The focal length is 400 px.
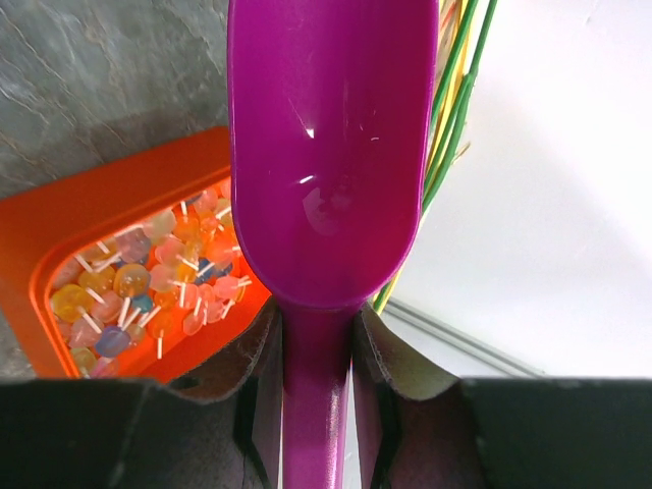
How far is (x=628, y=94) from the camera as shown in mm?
378

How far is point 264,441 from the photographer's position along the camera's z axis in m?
0.08

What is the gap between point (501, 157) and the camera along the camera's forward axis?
49.2 centimetres

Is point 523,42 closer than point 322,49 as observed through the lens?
No

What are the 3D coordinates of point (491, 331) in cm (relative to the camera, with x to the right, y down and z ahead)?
(30.9, 15.9, 73.3)

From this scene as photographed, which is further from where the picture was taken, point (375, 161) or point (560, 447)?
point (375, 161)

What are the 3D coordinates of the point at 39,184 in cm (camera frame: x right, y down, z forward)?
(-14.7, -3.1, 20.3)

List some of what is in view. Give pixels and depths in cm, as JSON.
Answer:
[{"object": "empty purple scoop", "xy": [321, 153], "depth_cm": 11.4}]

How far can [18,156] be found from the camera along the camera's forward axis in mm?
190

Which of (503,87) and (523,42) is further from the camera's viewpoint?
(503,87)

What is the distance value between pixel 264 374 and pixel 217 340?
0.994 ft

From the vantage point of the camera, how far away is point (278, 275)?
4.60 inches

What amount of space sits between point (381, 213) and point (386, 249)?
0.035 feet

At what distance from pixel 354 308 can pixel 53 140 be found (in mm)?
182

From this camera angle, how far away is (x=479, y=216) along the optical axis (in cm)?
57.1

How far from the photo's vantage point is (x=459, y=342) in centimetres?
78.0

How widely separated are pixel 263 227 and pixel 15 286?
13.4cm

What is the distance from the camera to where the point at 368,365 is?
0.08m
